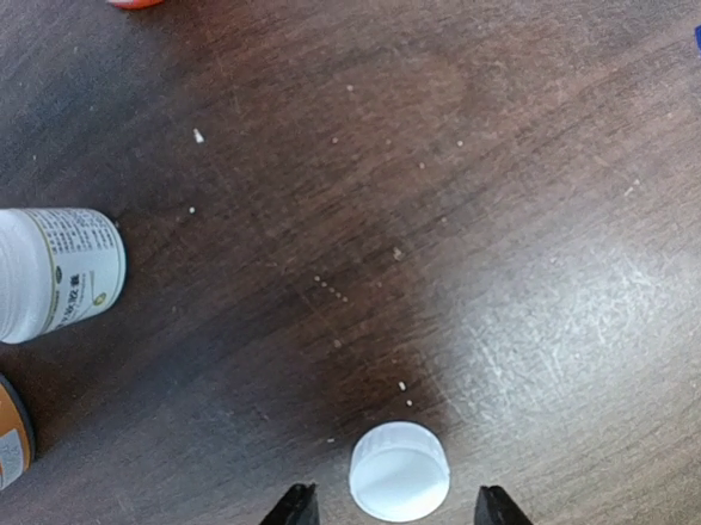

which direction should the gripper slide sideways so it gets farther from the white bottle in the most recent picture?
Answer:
right
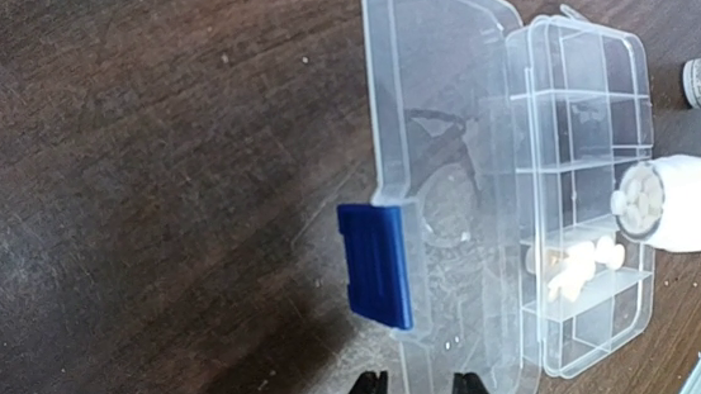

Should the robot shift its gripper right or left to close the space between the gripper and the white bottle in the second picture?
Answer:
right
